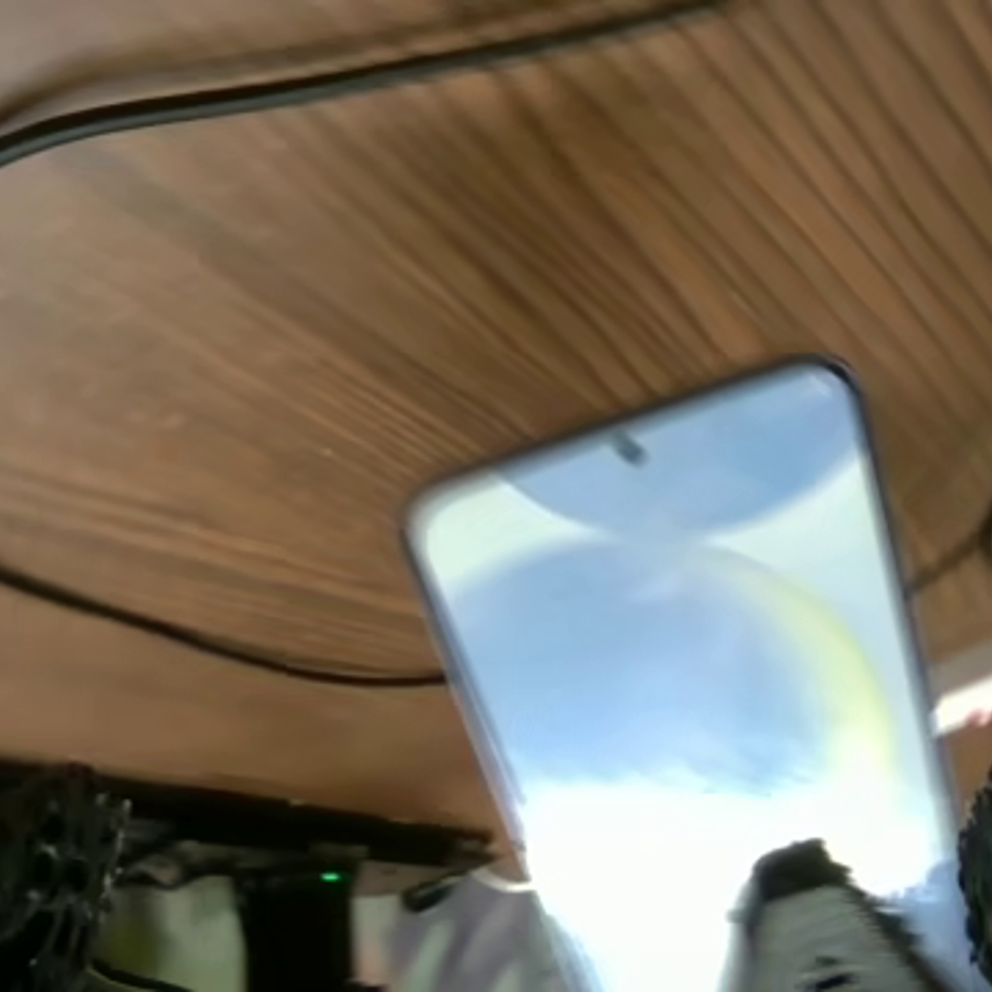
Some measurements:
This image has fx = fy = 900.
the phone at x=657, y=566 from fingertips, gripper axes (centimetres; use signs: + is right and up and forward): +1.7, +0.0, +5.2
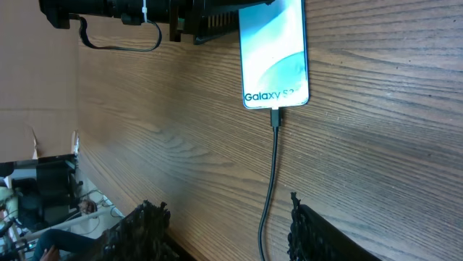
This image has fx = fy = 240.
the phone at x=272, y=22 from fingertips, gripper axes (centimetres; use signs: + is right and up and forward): +4.8, +7.1, +22.6
